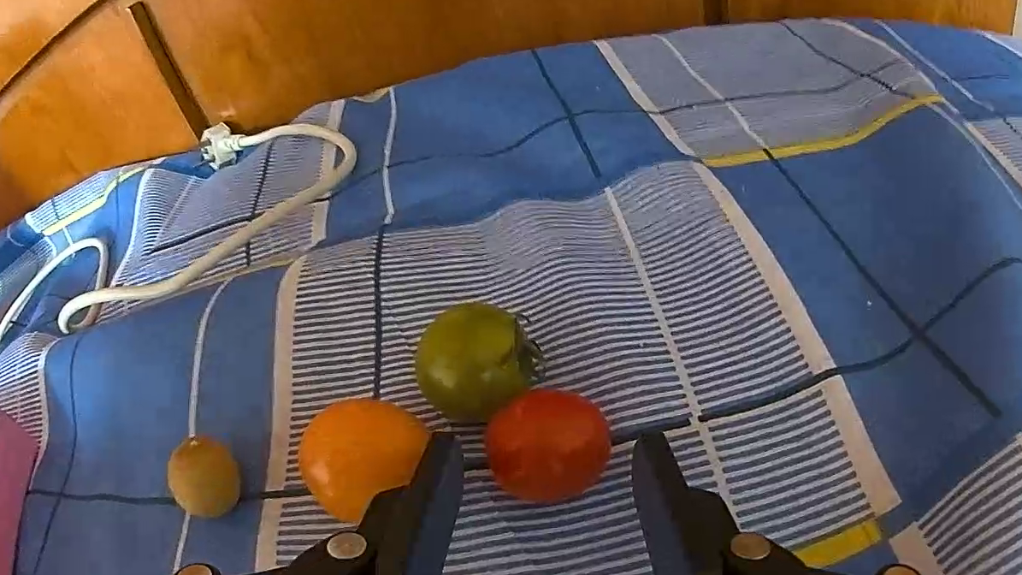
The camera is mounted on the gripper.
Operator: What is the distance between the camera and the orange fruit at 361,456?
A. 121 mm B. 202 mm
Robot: A
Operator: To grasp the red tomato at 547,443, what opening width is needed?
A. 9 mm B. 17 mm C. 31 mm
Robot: C
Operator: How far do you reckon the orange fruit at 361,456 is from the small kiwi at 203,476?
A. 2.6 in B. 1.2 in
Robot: A
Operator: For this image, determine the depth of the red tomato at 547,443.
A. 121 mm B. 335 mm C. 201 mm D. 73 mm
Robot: A
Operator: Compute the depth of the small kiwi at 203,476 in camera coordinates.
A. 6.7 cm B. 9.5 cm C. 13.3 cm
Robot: C
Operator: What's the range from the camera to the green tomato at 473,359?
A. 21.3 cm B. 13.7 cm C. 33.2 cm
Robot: B
